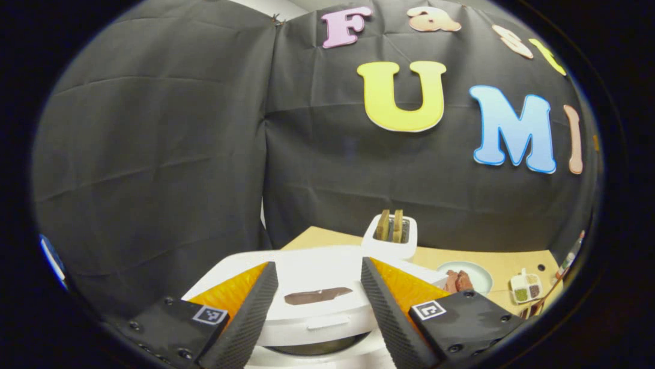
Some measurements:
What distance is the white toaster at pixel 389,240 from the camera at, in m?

That's 0.460 meters.

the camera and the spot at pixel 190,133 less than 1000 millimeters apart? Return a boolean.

True

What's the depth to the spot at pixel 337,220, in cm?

Around 82.4 centimeters.

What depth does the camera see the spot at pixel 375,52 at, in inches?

23.7 inches or so.

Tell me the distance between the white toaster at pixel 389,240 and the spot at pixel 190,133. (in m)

roughly 0.826 meters

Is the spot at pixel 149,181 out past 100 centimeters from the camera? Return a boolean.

False

